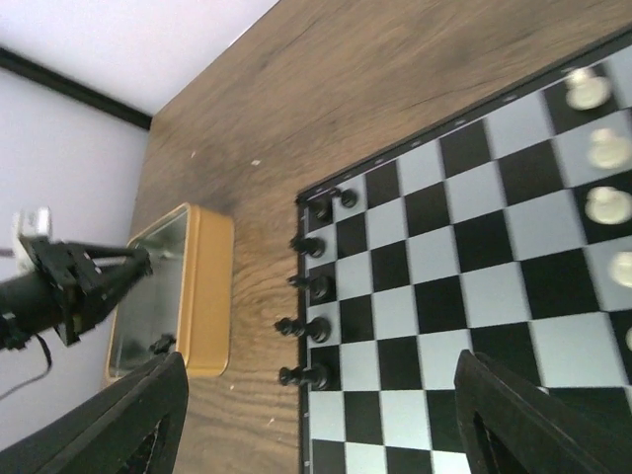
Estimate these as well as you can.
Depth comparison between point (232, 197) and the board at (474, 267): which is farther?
Point (232, 197) is further.
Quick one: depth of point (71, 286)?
That's 332mm.
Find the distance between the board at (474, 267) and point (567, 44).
I get 147mm.
